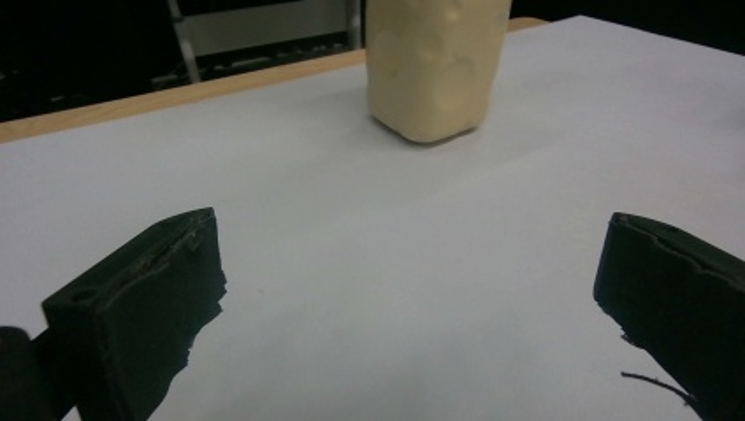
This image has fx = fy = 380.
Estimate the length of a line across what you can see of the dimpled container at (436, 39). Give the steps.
Actual size ≈ 9.5 cm
Opposite edges: (368, 71), (494, 71)
Apparent size = 494 - 368 = 126 px
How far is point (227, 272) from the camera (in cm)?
20.3
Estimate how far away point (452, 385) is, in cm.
15.9
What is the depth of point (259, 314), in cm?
18.4
